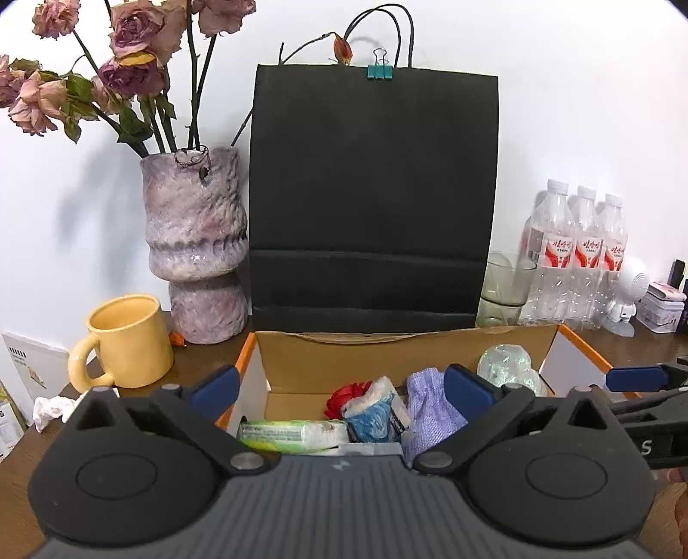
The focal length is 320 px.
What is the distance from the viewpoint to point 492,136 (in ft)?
0.883

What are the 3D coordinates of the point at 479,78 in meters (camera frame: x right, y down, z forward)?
(0.137, -0.209, 0.248)

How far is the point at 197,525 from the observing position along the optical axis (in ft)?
0.124

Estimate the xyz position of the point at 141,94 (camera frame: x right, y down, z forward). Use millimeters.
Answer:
(-185, -179, 213)

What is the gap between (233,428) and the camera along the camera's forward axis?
0.194 m

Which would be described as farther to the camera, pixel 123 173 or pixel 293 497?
pixel 123 173

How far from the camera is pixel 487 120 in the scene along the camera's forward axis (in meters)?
0.264

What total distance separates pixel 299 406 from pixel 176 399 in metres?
0.225

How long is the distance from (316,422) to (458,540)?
0.557 ft

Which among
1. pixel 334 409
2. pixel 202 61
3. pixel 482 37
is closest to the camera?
pixel 334 409

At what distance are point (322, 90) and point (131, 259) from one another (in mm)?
420

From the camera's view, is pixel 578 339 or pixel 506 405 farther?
pixel 578 339

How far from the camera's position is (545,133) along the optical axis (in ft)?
1.190

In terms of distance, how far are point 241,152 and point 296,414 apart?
12.52 inches

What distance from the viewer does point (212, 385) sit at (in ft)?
0.367

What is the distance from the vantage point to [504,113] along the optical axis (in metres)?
0.360

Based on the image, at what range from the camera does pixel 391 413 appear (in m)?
0.227
